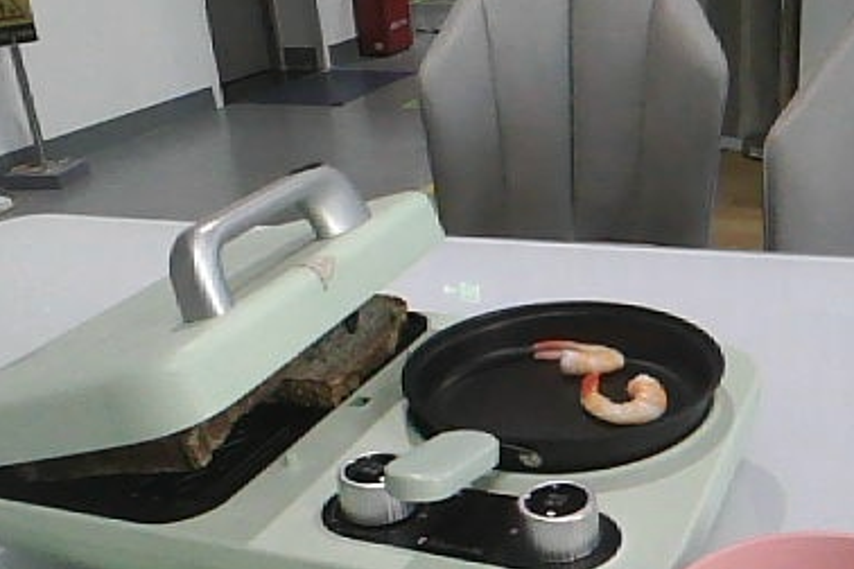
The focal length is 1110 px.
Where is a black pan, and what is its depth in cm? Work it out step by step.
Position in the image: (475, 378)
Edge pixels: (403, 387), (715, 387)
Apparent size = 715 - 403 = 312 px
Actual size ≈ 15.6 cm
Distance = focal length × actual size / apparent size = 1110 × 15.6 / 312 = 55.5 cm
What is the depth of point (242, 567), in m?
0.473
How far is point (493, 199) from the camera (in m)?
1.846
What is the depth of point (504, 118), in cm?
182.4
